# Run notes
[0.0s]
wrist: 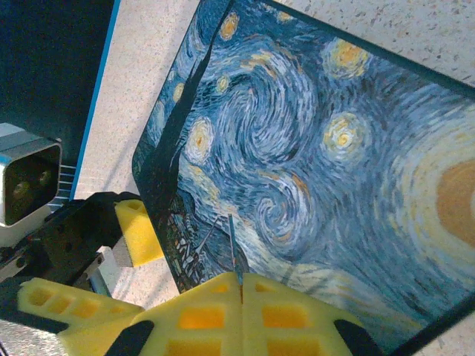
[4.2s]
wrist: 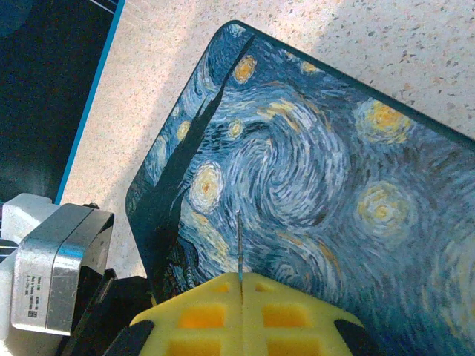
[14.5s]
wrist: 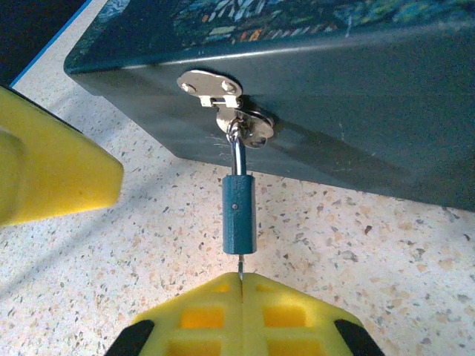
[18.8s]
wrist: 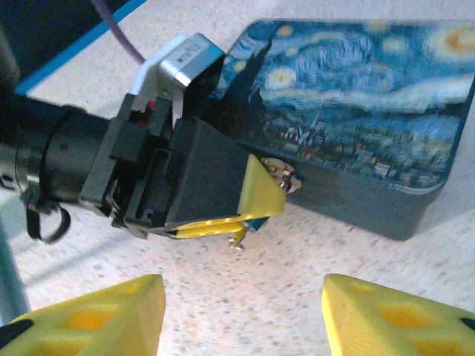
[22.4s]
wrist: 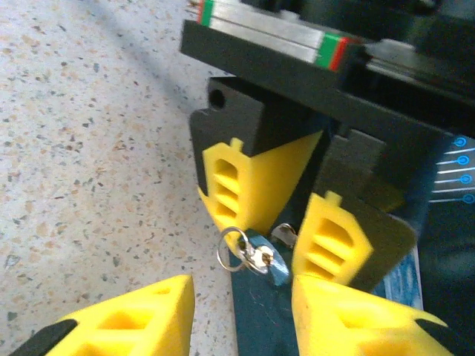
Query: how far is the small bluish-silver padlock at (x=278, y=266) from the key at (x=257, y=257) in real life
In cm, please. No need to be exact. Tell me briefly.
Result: That's roughly 1 cm.
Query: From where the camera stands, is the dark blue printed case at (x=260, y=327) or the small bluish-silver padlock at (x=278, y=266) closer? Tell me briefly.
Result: The small bluish-silver padlock is in front.
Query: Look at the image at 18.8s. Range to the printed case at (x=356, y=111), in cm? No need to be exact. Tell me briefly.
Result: About 17 cm.
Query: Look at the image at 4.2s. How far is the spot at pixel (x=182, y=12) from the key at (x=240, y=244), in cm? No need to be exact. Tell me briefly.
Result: It's about 35 cm.
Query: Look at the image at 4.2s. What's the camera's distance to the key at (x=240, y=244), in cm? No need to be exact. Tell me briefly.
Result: The camera is 10 cm from the key at (x=240, y=244).
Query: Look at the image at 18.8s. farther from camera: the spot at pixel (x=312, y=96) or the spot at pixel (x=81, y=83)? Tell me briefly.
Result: the spot at pixel (x=81, y=83)
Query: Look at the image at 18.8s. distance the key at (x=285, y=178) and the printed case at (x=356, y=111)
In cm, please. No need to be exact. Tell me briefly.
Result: ~6 cm
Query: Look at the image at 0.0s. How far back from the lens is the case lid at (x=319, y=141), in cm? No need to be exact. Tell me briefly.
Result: Its depth is about 9 cm.
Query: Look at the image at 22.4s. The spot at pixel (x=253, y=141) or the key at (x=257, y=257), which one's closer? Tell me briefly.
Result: The spot at pixel (x=253, y=141) is closer.
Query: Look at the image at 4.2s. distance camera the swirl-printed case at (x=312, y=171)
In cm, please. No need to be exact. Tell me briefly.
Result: The depth is 9 cm.
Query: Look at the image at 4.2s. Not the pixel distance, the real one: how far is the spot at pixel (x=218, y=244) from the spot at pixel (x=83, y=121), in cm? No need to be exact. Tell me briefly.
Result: approx 59 cm
